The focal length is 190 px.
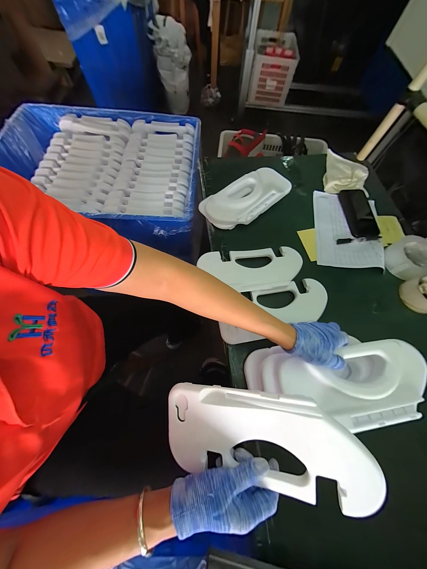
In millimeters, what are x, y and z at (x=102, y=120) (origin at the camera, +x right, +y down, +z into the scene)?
(-443, -657, 743)

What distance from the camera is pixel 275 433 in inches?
9.37

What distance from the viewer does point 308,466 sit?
226 millimetres

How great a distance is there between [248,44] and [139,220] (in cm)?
206.9

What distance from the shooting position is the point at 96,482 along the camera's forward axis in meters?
0.33

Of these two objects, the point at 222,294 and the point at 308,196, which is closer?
the point at 222,294

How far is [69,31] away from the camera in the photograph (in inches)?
55.59

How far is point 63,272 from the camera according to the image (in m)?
0.18

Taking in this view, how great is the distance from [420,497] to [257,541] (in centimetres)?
36.0

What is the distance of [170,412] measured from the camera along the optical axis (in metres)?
0.28

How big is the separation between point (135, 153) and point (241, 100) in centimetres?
171.8

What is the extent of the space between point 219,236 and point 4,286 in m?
0.43

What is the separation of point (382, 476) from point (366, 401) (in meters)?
0.11

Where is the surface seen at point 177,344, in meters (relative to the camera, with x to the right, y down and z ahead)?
(-0.209, 0.351, 1.080)

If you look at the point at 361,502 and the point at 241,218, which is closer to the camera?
the point at 361,502

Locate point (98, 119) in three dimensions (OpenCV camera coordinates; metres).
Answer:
(-0.459, -0.663, 0.744)

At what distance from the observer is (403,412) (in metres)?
0.30

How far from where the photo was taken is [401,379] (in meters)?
0.32

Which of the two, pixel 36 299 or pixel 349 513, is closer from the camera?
pixel 36 299

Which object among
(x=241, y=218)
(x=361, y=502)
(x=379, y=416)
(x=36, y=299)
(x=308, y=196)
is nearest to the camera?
(x=36, y=299)

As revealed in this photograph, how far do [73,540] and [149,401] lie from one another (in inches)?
7.97

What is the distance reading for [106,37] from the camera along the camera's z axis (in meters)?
1.43

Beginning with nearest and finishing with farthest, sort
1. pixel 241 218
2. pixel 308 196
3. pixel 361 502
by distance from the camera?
1. pixel 361 502
2. pixel 241 218
3. pixel 308 196
